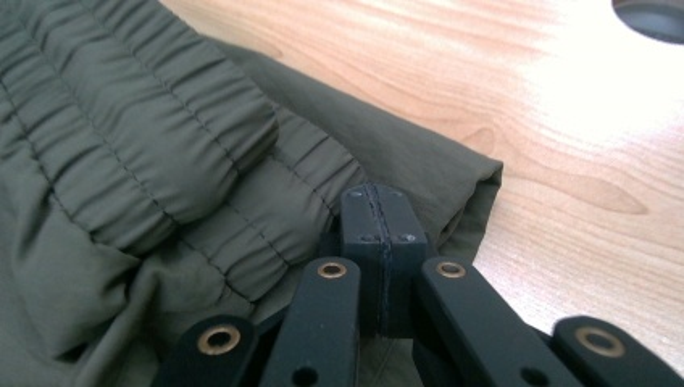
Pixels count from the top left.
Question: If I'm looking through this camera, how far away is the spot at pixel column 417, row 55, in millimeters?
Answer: 164mm

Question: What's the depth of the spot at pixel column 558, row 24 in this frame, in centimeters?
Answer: 15.9cm

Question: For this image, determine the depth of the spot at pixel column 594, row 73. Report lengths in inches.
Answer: 5.7in

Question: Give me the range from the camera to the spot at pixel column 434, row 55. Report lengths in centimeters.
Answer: 16.2cm

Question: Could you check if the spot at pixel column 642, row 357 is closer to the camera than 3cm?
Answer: no

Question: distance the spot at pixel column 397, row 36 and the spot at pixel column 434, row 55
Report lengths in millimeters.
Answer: 23mm

